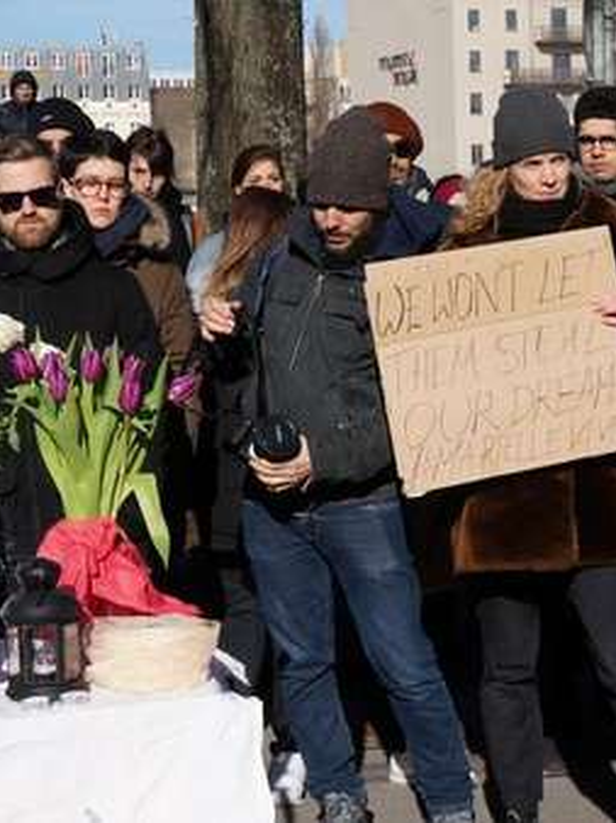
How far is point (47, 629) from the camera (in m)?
4.57
